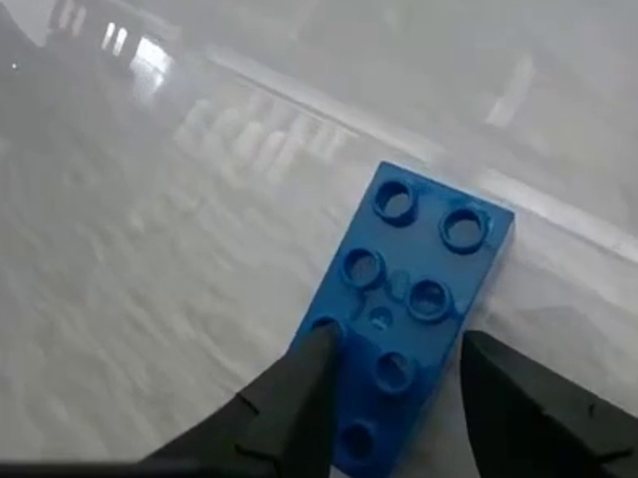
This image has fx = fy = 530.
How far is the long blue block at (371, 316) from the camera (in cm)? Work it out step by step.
Real size ≈ 3.0 cm
Edge pixels: (318, 291), (450, 354)
Size in the image = √((450 − 318)² + (354 − 291)²) = 146 px
Depth = focal length × real size ÷ size in the image = 530 × 3.0 ÷ 146 = 10.9 cm
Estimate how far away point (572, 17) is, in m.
0.132
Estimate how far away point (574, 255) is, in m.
0.122
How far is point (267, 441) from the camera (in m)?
0.063
